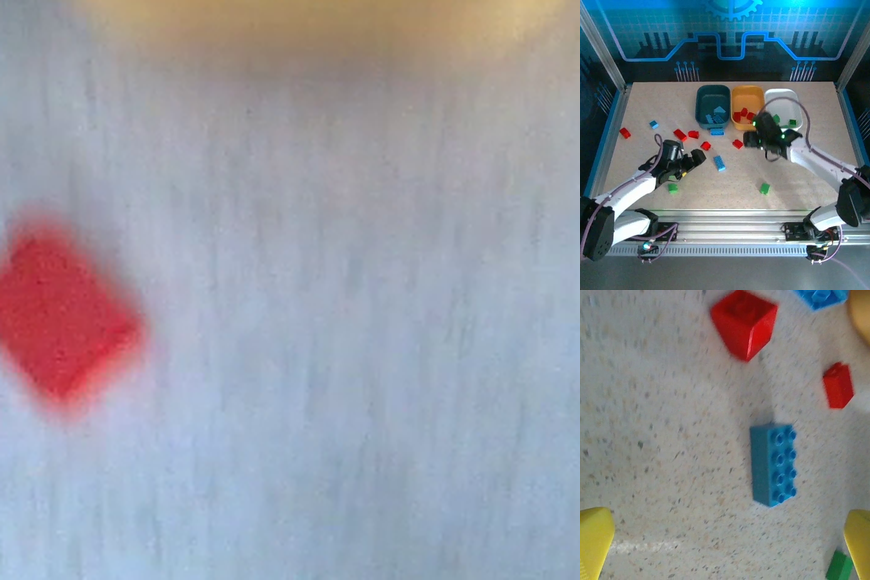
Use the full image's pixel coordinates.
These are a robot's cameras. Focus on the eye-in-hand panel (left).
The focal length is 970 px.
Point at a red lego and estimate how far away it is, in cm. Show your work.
Pixel: (55, 314)
Opposite edges: (3, 359), (103, 267)
Size in pixels = √((103 − 3)² + (359 − 267)²) = 136 px
Real size ≈ 3.4 cm
Depth = focal length × real size ÷ size in pixels = 970 × 3.4 ÷ 136 = 24.2 cm
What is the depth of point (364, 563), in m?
0.230
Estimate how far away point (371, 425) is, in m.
0.236
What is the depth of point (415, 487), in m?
0.232
